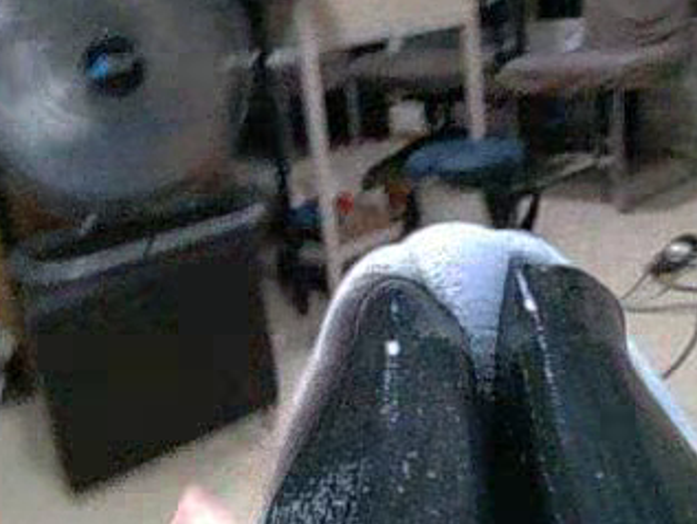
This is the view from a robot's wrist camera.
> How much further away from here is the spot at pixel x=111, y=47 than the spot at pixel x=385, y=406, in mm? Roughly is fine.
About 1268 mm.
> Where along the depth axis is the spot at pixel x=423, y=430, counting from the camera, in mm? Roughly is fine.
64 mm, roughly.
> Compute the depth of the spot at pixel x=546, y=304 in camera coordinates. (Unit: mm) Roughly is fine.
The depth is 81 mm.
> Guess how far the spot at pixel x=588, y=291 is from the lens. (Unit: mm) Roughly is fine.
The camera is 85 mm from the spot at pixel x=588, y=291.
